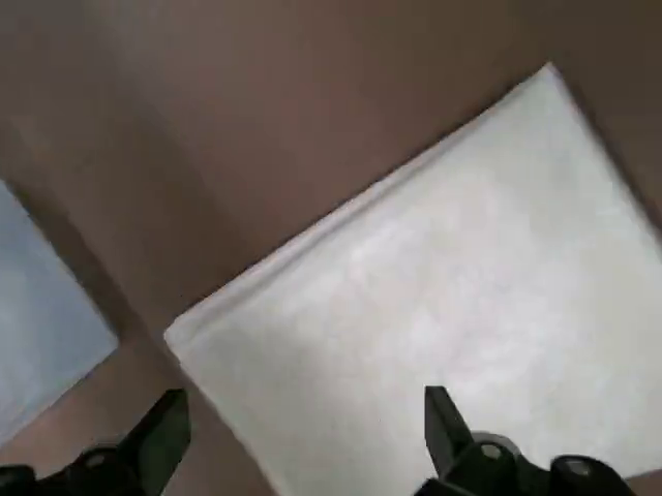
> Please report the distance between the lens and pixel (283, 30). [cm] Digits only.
28.1
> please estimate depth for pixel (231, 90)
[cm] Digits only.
30.3
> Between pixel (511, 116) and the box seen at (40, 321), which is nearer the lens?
pixel (511, 116)
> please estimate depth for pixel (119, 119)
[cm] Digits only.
34.0
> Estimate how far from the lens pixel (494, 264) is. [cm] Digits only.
27.0
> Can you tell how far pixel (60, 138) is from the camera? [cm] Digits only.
36.4
